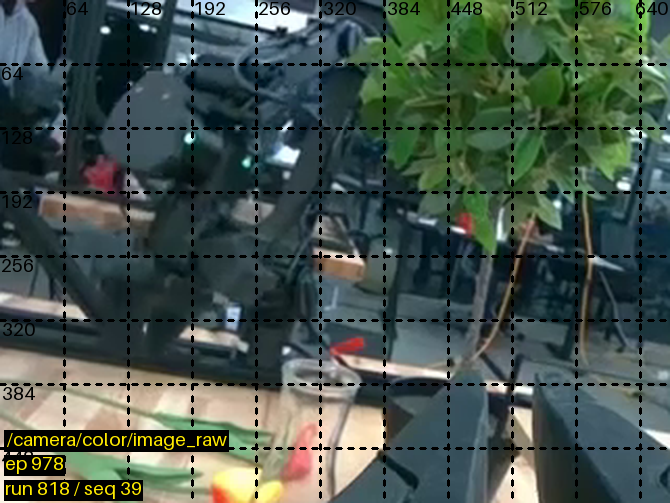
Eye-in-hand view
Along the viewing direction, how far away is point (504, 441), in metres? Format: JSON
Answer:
{"value_m": 0.474}
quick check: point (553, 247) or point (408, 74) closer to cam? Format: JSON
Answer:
{"value": "point (408, 74)"}
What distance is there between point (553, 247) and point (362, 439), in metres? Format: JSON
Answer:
{"value_m": 4.203}
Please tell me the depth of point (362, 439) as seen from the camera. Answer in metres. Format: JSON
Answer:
{"value_m": 0.671}
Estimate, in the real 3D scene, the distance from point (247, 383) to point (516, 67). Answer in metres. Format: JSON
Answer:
{"value_m": 0.469}
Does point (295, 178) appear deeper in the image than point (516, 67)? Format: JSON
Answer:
{"value": true}
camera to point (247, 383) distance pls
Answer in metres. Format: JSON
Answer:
{"value_m": 0.752}
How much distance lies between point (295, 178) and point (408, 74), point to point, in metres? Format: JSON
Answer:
{"value_m": 0.218}
